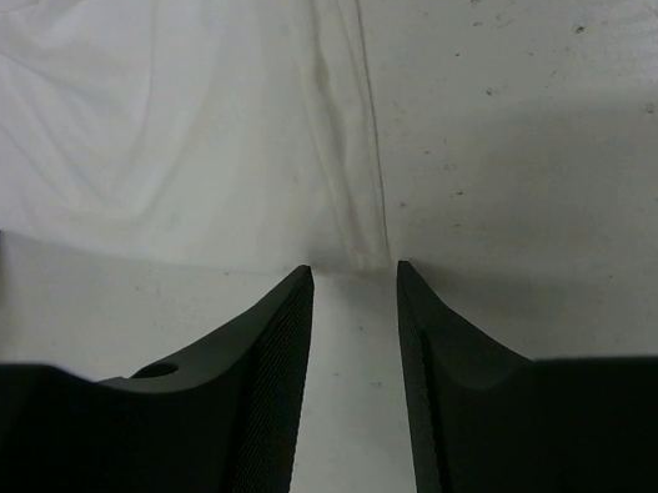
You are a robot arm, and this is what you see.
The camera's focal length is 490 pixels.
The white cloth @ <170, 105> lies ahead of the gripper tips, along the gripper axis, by 8.1 centimeters.
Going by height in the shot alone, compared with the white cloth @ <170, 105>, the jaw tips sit lower.
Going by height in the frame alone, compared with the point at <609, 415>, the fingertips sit higher.
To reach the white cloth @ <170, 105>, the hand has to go left.
